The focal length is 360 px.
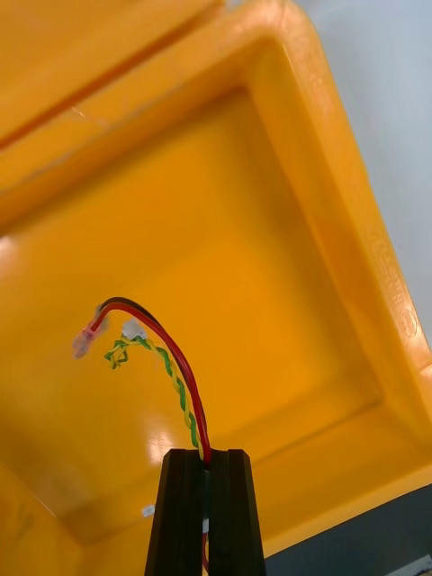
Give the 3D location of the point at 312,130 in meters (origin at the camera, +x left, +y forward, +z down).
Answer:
(-0.052, 0.175, -0.078)

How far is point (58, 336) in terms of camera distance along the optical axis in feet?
0.836

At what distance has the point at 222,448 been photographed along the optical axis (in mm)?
299

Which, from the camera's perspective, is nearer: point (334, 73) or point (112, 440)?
point (334, 73)

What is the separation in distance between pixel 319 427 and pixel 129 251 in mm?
214

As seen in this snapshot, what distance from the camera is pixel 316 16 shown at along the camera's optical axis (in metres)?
0.209

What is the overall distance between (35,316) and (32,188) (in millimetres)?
99

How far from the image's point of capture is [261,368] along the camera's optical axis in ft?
0.912

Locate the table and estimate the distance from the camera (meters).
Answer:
[387,73], 0.221 meters

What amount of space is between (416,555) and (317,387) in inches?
9.47

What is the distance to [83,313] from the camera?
0.251 m

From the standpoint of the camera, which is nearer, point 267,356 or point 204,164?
point 204,164

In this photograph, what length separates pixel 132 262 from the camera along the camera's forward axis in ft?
0.797

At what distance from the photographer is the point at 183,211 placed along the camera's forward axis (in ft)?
0.773

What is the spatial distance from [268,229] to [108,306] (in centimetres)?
12.4

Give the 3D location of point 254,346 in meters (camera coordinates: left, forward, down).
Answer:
(-0.035, 0.271, 0.044)

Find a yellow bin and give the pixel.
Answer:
[361, 234]

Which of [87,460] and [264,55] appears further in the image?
[87,460]

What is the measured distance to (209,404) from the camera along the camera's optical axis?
284 mm
